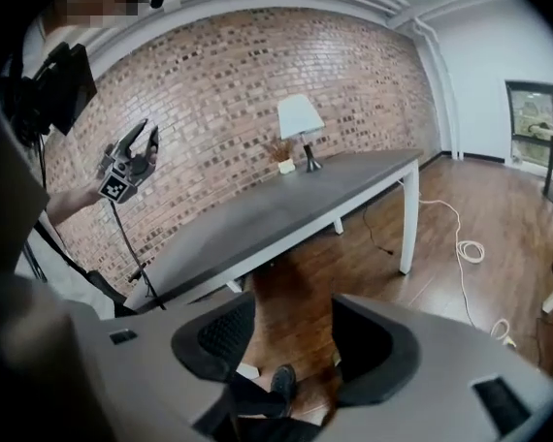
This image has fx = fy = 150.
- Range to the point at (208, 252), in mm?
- 368 millimeters
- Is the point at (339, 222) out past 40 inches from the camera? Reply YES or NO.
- YES
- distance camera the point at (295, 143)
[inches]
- 44.0 inches
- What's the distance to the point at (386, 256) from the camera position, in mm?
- 886 millimeters
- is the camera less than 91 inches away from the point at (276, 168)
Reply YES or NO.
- YES
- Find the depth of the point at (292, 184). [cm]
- 62.1 centimeters
